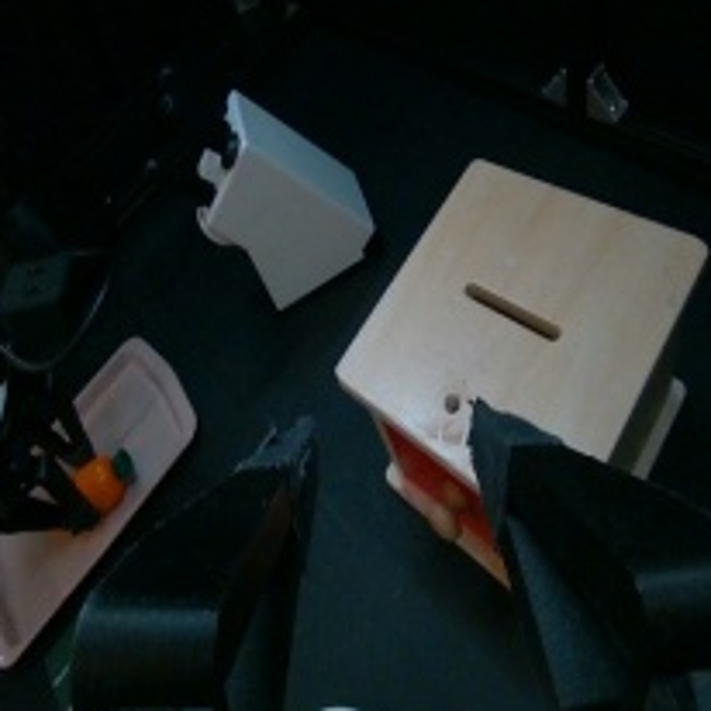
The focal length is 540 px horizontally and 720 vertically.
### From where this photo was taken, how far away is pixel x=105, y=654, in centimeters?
5.9

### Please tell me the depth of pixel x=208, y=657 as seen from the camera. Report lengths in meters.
0.058

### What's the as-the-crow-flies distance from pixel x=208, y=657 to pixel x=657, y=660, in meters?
0.048

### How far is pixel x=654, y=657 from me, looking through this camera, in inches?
2.2

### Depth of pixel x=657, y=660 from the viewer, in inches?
2.2

